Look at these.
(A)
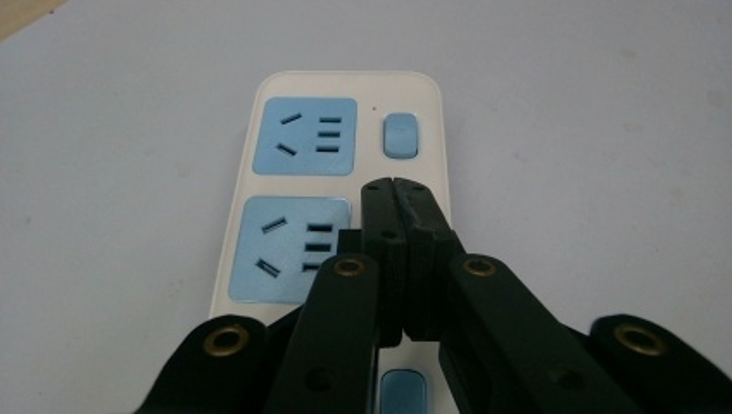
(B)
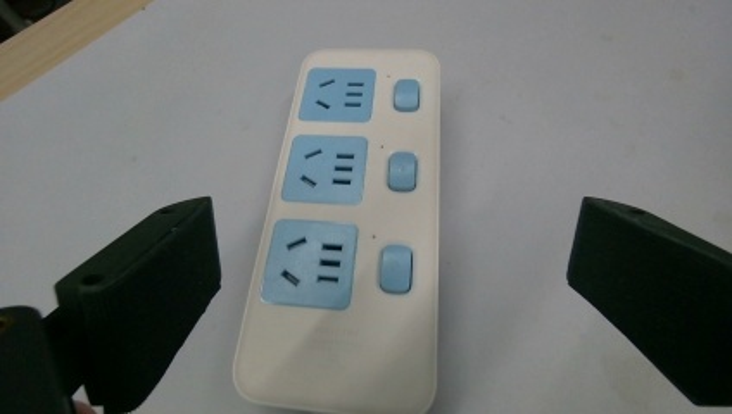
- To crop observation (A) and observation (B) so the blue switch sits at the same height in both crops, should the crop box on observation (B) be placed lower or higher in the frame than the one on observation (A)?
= lower
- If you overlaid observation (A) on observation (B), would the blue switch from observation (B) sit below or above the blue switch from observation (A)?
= below
